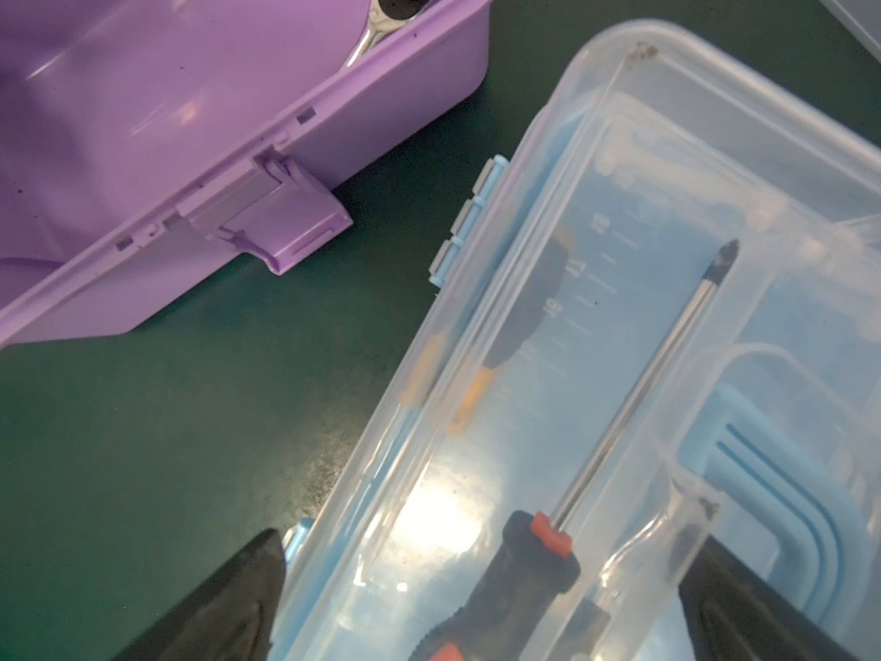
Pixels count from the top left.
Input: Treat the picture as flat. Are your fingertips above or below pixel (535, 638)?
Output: Above.
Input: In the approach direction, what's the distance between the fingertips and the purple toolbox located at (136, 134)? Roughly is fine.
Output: 18 centimeters.
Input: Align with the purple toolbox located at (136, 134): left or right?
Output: Left.
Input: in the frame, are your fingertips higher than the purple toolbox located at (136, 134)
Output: No.
